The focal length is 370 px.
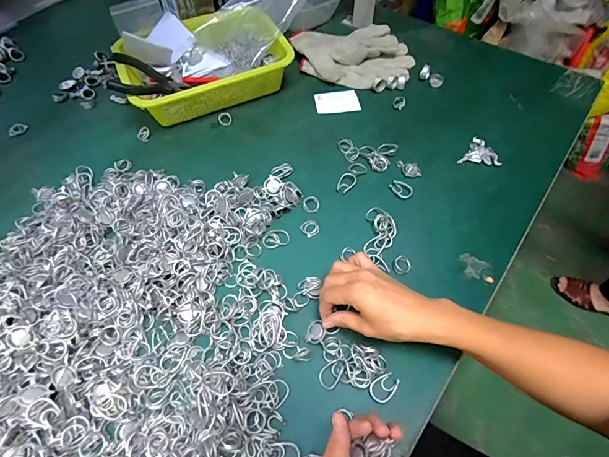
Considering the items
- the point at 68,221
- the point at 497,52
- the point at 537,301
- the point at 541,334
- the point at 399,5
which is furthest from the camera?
the point at 399,5

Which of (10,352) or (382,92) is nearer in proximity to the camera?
(10,352)

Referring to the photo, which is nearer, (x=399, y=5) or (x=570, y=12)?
(x=570, y=12)

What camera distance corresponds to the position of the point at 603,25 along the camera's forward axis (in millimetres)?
1404

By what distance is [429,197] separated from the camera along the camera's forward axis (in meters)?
0.518

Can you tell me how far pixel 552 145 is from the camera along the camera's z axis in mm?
559

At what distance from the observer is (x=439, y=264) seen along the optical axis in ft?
1.503

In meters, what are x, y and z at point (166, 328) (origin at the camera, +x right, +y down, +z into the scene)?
(-0.157, 0.114, 0.418)

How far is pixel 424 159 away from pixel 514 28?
1.248 metres

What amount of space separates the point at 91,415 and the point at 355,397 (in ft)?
0.870

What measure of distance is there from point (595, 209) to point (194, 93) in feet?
5.087

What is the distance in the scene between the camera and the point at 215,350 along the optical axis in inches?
15.92

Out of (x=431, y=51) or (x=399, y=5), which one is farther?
(x=399, y=5)

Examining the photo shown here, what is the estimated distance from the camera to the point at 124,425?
363 millimetres

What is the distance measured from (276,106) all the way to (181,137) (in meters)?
0.168

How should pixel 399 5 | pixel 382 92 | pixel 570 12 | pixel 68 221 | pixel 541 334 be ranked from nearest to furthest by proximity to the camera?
1. pixel 541 334
2. pixel 68 221
3. pixel 382 92
4. pixel 570 12
5. pixel 399 5

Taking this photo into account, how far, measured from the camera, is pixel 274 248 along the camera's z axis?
47.8 cm

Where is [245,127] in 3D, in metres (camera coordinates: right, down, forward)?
(-0.098, -0.167, 0.606)

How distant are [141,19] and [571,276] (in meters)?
1.437

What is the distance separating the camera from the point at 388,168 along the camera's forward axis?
0.545 m

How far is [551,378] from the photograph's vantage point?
0.333 m

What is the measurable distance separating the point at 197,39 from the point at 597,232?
1.594m

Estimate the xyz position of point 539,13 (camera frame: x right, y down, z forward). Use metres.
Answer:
(0.807, -0.739, 1.258)
